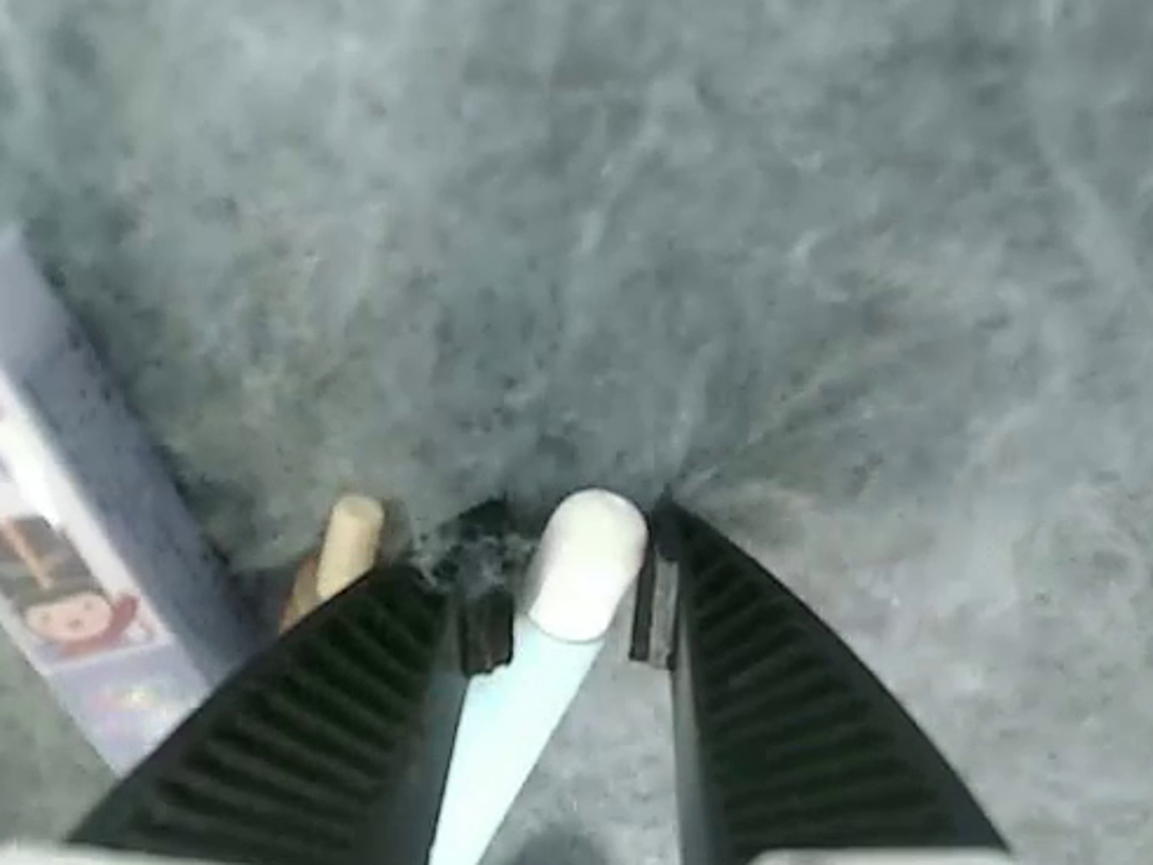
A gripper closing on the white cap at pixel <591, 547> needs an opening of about 11mm.
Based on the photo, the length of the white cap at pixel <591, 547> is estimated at 18mm.
